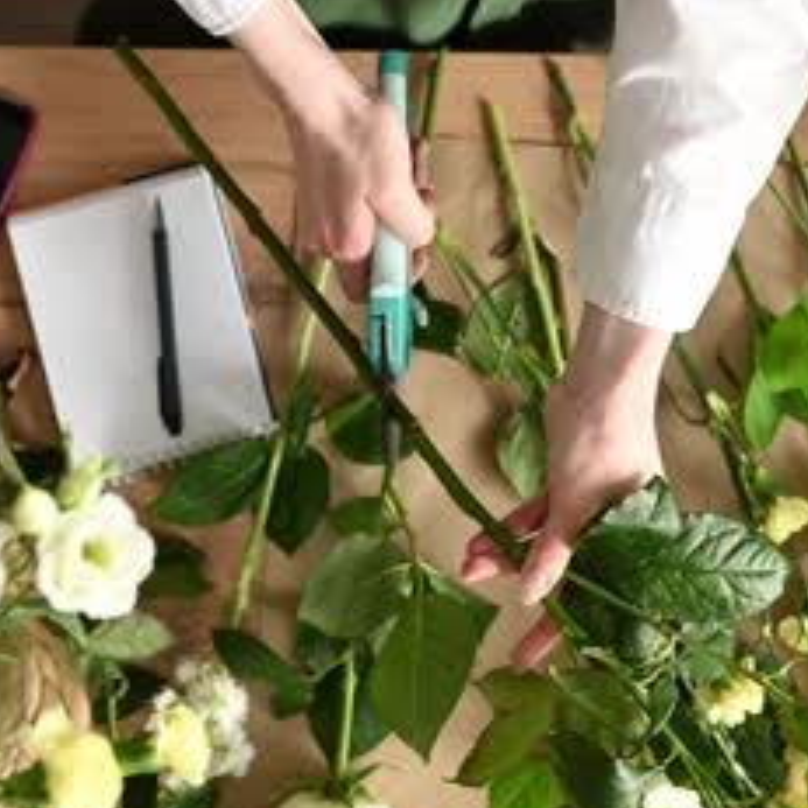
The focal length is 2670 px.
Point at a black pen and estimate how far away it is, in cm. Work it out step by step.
Location: (166, 330)
Endpoints: (159, 201), (176, 435)
Apparent span = sqrt((176 - 159)**2 + (435 - 201)**2) = 235 px
Actual span ~ 13.8 cm
Depth = focal length * actual span / apparent span = 2670 * 13.8 / 235 = 156.8 cm
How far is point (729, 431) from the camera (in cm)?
156.0
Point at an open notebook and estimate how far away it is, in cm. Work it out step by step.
Location: (124, 320)
Endpoints: (96, 194), (190, 452)
Apparent span = sqrt((190 - 96)**2 + (452 - 194)**2) = 275 px
Actual span ~ 16.3 cm
Depth = focal length * actual span / apparent span = 2670 * 16.3 / 275 = 158.3 cm
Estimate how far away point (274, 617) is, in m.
1.56
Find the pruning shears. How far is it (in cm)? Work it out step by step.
Location: (393, 285)
Endpoints: (390, 463), (393, 50)
Apparent span = sqrt((393 - 390)**2 + (463 - 50)**2) = 413 px
Actual span ~ 23.5 cm
Depth = focal length * actual span / apparent span = 2670 * 23.5 / 413 = 151.9 cm
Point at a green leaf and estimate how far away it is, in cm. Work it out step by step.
Location: (680, 561)
Endpoints: (582, 540), (785, 582)
Apparent span = sqrt((785 - 582)**2 + (582 - 540)**2) = 207 px
Actual span ~ 10.6 cm
Depth = focal length * actual span / apparent span = 2670 * 10.6 / 207 = 136.7 cm
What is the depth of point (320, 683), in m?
1.52
